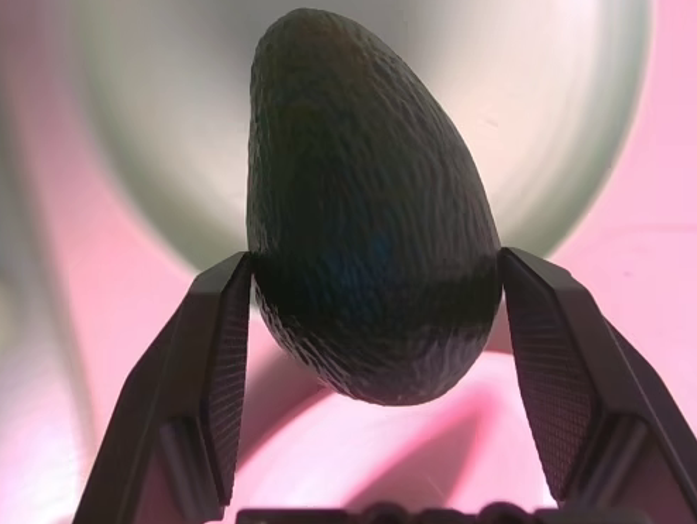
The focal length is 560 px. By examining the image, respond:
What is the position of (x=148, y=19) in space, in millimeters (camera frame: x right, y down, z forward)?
(-58, -70, 155)

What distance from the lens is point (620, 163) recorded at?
8.98 inches

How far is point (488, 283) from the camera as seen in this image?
0.128m

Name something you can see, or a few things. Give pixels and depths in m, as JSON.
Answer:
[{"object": "avocado", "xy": [360, 264], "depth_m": 0.113}]

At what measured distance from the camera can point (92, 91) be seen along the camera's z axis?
0.519ft

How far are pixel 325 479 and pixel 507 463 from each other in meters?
0.082

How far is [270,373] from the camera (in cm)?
20.4

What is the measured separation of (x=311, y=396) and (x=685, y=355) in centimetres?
18.7

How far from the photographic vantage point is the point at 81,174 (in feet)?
0.538

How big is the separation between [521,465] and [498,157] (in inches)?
5.37

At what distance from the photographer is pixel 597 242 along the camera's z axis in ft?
0.774

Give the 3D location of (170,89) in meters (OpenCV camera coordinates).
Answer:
(-0.054, -0.052, 0.163)

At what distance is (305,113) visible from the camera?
0.376 feet

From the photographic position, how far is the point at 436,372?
0.127 m

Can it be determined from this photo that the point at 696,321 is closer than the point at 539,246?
No

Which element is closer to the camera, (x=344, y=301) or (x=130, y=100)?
(x=344, y=301)

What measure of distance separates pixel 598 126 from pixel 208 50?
0.139 m

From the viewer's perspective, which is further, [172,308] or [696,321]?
[696,321]
